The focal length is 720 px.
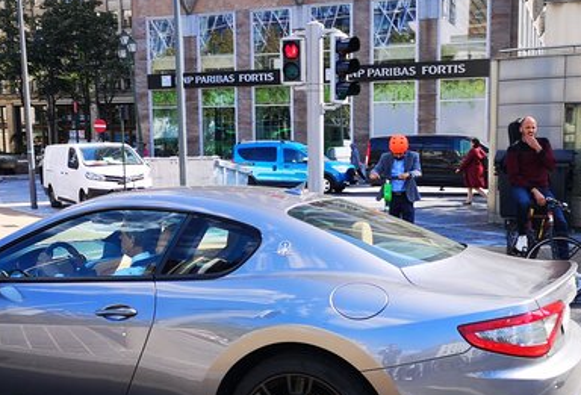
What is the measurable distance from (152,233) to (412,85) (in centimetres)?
2988

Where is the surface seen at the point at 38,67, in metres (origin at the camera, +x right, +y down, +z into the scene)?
(-18.93, -9.80, 52.65)

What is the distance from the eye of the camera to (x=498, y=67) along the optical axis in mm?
13813

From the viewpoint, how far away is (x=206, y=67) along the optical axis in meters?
35.7

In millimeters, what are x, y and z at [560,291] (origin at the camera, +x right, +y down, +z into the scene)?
(1241, 435, 3435)

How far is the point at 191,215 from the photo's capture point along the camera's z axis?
142 inches

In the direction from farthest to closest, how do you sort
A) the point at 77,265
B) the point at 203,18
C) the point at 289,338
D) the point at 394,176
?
the point at 203,18 → the point at 394,176 → the point at 77,265 → the point at 289,338

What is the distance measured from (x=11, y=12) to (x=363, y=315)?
56.3 meters

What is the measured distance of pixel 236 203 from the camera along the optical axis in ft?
12.0

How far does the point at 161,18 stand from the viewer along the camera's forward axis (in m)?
36.4

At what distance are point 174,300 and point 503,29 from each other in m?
30.1

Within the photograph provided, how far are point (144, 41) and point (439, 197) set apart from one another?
21.2 metres

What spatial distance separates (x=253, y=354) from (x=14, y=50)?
52.8m

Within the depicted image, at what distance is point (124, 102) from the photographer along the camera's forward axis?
6930 cm

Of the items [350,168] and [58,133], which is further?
[58,133]

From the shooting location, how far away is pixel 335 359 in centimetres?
311

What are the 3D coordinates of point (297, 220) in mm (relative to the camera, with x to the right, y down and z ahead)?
(31, 112, 3547)

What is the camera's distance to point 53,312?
3.51 meters

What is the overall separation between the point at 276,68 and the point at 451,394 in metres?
32.0

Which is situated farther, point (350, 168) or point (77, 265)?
point (350, 168)

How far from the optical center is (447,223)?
569 inches

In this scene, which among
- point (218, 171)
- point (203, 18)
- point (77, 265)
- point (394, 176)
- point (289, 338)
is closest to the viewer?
point (289, 338)

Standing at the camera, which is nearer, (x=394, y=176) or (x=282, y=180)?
(x=394, y=176)
